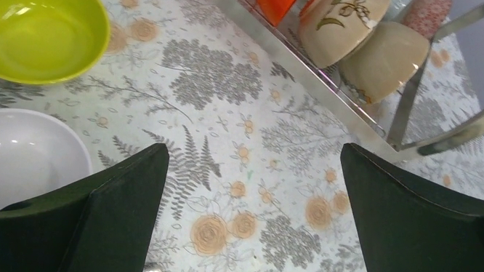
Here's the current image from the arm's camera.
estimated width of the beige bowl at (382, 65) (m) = 0.063
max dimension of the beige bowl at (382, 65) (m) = 0.091
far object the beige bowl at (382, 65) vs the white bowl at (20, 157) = beige bowl
